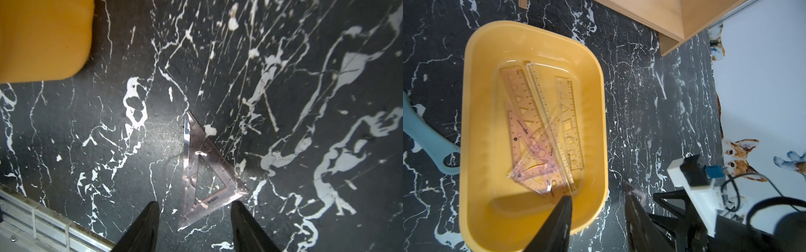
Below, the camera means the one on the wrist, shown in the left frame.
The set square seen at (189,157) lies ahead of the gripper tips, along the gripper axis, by 4 centimeters.
